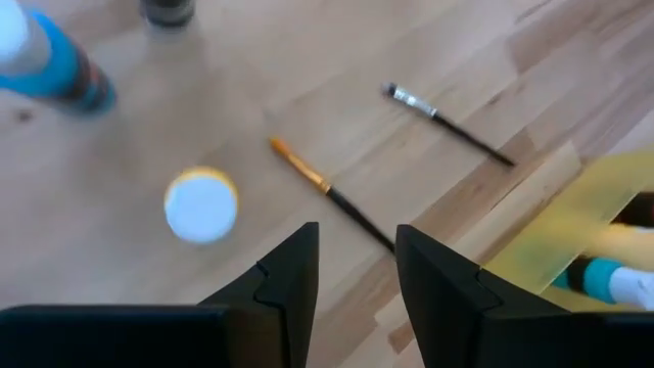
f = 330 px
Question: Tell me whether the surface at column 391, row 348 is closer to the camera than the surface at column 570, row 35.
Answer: Yes

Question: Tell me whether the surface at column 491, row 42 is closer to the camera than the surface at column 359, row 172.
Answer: No

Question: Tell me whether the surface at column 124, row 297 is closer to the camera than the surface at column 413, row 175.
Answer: Yes

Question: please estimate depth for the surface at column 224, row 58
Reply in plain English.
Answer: I'd say 22.6 cm.

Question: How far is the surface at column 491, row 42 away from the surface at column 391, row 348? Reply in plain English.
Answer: Best guess: 28.9 cm.

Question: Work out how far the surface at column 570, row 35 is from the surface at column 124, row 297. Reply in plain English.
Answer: Around 46.5 cm.

